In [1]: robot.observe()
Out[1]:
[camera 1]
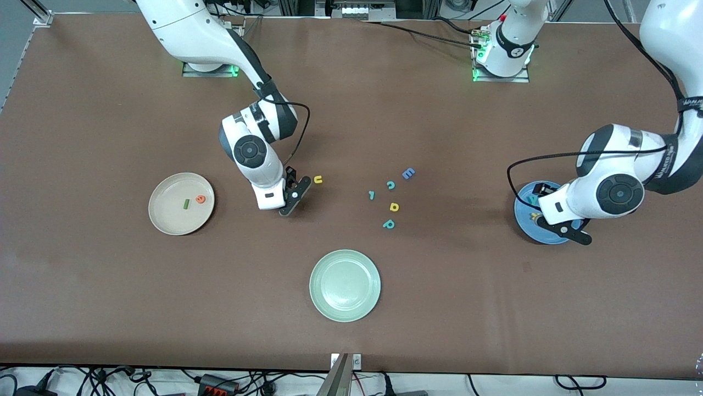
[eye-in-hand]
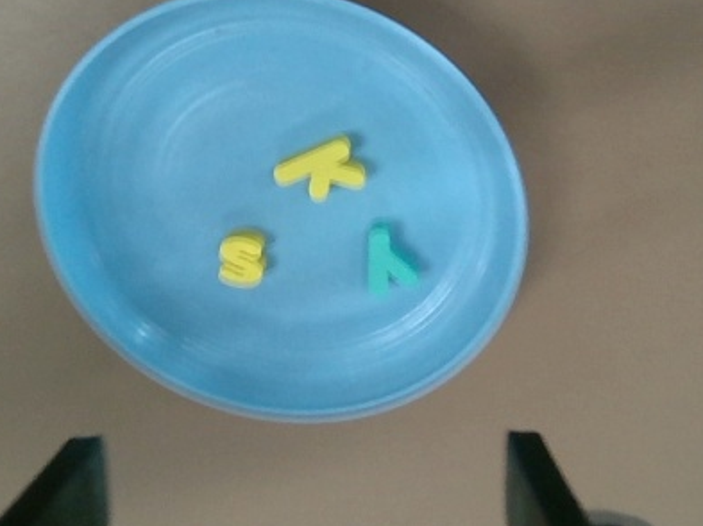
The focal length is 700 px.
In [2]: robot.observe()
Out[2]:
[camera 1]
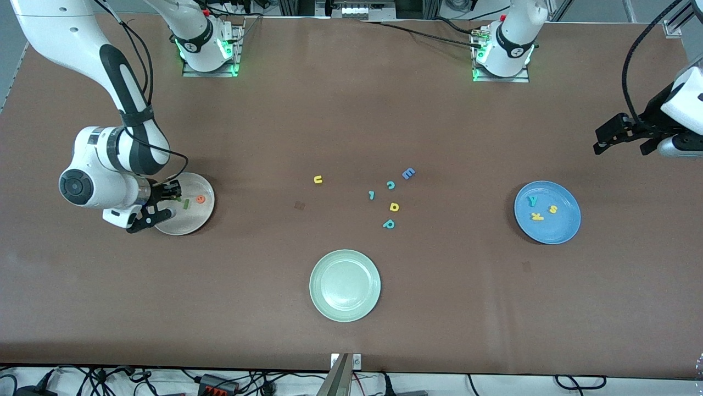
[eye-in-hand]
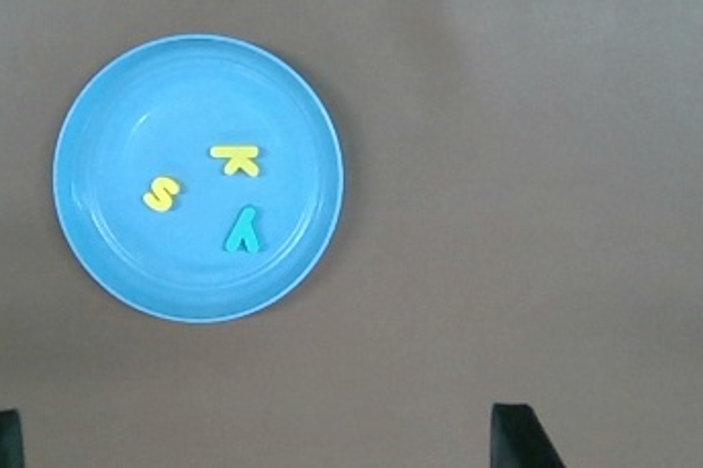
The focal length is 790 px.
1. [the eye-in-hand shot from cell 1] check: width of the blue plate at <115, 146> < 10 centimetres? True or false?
false
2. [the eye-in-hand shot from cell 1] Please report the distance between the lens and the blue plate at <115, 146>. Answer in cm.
28.4 centimetres
